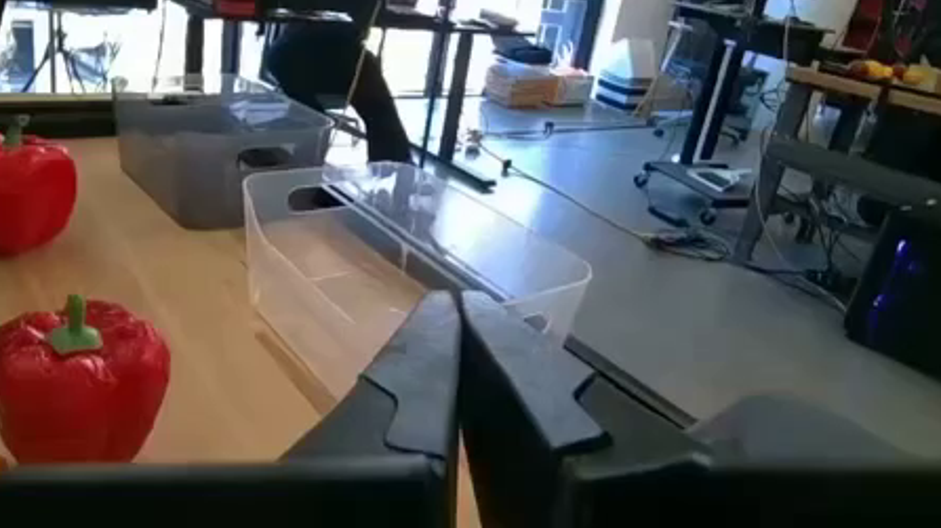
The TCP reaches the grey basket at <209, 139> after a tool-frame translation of 15.5 cm to the left, 7.7 cm down and 39.6 cm forward.
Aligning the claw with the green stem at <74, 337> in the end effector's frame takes 14.2 cm to the left and 9.0 cm down.
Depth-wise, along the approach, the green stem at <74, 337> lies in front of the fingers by 14.1 cm.
